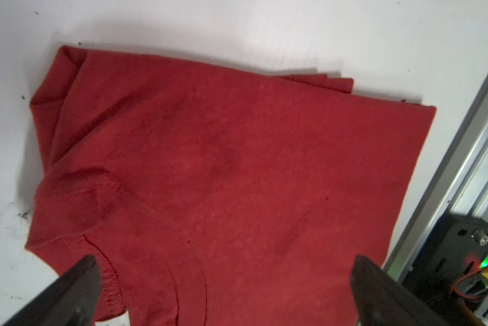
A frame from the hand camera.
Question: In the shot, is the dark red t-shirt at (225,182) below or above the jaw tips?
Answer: above

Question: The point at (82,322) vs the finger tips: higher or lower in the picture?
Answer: lower

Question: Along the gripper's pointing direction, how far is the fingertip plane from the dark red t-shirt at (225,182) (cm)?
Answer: 6.0

